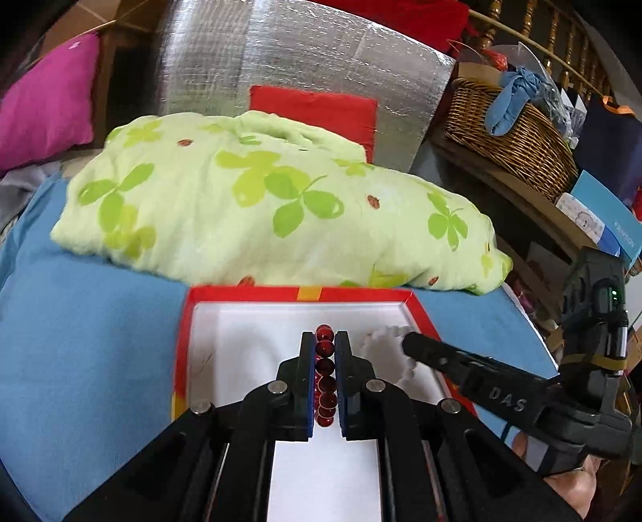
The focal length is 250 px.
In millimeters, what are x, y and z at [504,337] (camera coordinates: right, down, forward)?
(331, 111, 343)

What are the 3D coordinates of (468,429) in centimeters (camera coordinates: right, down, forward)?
(4.0, 4.2, 4.8)

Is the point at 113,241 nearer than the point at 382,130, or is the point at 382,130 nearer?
the point at 113,241

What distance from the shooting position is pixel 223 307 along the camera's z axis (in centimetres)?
24.1

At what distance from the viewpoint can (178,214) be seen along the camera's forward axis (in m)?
0.212

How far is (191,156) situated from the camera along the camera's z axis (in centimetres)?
23.2

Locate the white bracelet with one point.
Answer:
(387, 353)

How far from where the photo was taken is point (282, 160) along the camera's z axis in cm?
26.5

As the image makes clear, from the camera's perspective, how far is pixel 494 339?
330 mm

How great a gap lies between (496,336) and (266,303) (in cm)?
37.5

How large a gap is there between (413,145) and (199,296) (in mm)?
877

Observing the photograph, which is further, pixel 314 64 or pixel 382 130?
pixel 382 130

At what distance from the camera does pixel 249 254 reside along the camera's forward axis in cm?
25.1

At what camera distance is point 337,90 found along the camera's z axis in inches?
25.29

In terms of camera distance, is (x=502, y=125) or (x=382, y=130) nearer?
(x=502, y=125)

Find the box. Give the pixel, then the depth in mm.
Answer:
[183,345], 182 mm

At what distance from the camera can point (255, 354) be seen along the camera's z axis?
0.704ft

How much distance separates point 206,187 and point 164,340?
159 mm

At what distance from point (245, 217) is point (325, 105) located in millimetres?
611
